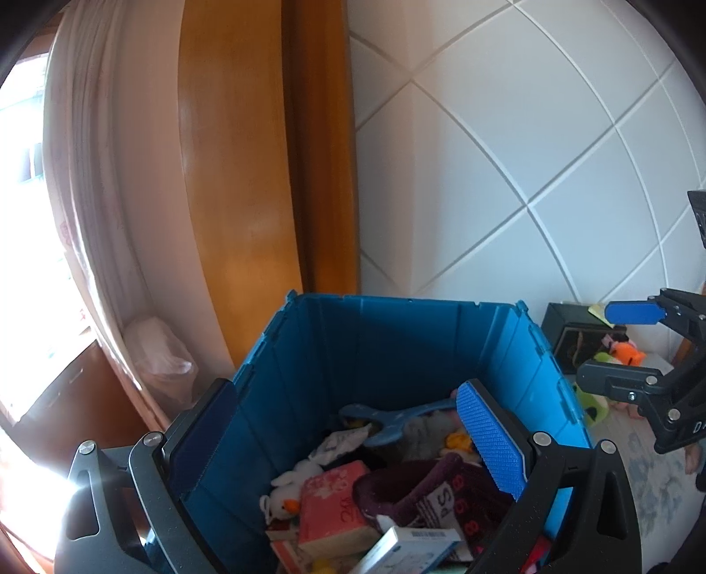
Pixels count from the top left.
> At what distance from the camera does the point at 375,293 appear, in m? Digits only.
0.782
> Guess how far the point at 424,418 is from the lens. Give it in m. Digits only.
0.413
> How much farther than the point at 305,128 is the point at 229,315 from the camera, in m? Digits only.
0.252
